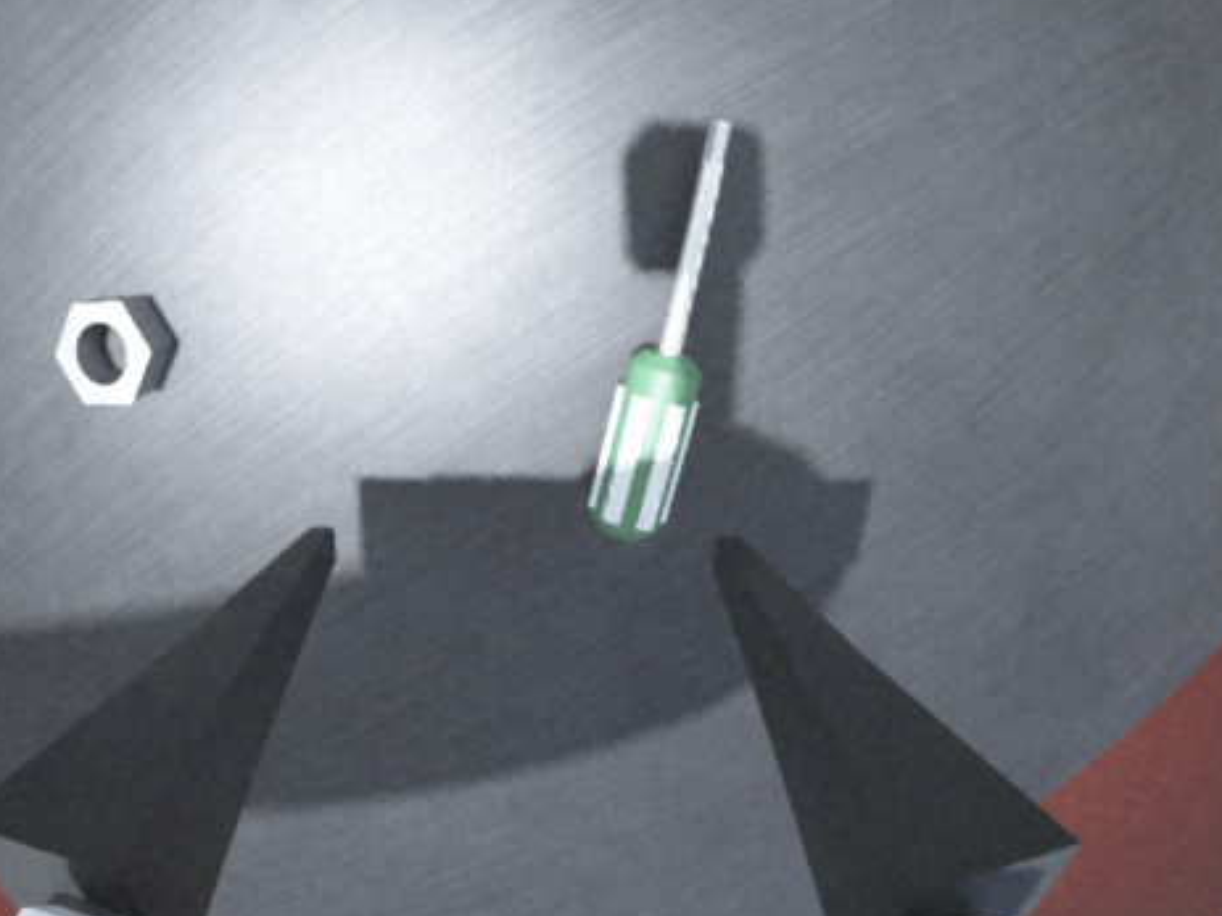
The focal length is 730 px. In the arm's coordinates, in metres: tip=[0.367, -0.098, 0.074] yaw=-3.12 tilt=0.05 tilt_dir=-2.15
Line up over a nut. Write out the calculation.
Nut: pixel (91, 349)
Spot straight below the gripper: (522, 491)
Offset right in the picture ≈ -0.115 m
Offset up in the picture ≈ 0.038 m
Picture right, in the arm's axes = (cos(yaw), sin(yaw)) = (cos(-3.12), sin(-3.12)) = (-1.000, -0.022)
Picture up, in the arm's axes = (-sin(yaw), cos(yaw)) = (0.022, -1.000)
Move = offset right × picture right + offset up × picture up = -0.115 × (-1.000, -0.022) + 0.038 × (0.022, -1.000) = (0.116, -0.035) m
New position = tip + move = (0.367, -0.098) + (0.116, -0.035) = (0.483, -0.133) m
Length of the move = √(0.116² + (-0.035)²) = 0.121 m
Lined up before the move (within 0.02 m)? 0.121 ≥ 0.02, so no
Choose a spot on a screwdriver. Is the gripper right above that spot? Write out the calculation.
Screwdriver: pixel (658, 386)
Spot straight below the gripper: (522, 491)
Offset right in the picture ≈ 0.030 m
Offset up in the picture ≈ 0.032 m
Picture right, in the arm's axes = (cos(yaw), sin(yaw)) = (cos(-3.12), sin(-3.12)) = (-1.000, -0.022)
Picture up, in the arm's axes = (-sin(yaw), cos(yaw)) = (0.022, -1.000)
Move = offset right × picture right + offset up × picture up = 0.030 × (-1.000, -0.022) + 0.032 × (0.022, -1.000) = (-0.029, -0.033) m
New position = tip + move = (0.367, -0.098) + (-0.029, -0.033) = (0.338, -0.131) m
Length of the move = √((-0.029)² + (-0.033)²) = 0.044 m
Lined up (within 0.02 m)? 0.044 ≥ 0.02, so no
